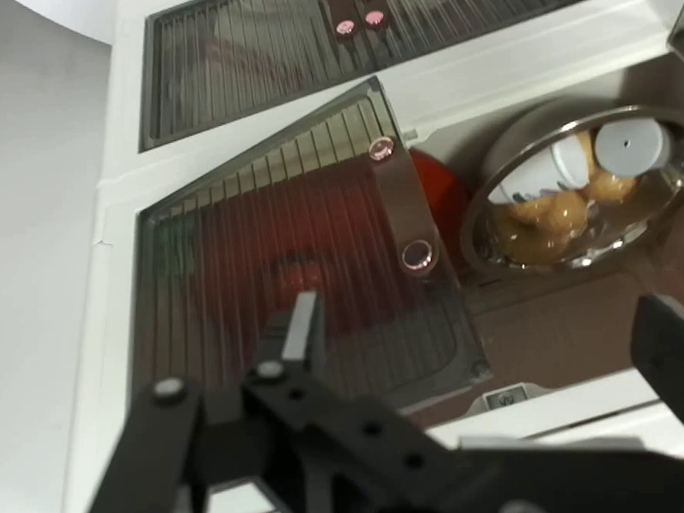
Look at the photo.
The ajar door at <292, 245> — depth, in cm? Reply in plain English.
Relative to the camera, the ajar door at <292, 245> sits at a depth of 33.5 cm.
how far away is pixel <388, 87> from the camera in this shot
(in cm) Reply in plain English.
In camera coordinates, pixel <388, 87> has a depth of 41.5 cm.
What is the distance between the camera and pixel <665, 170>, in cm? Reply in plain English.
Pixel <665, 170> sits 46.2 cm from the camera.
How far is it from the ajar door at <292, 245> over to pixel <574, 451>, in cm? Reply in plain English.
The distance from the ajar door at <292, 245> to pixel <574, 451> is 25.2 cm.
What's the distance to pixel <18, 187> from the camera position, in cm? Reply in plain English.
The depth of pixel <18, 187> is 97.6 cm.
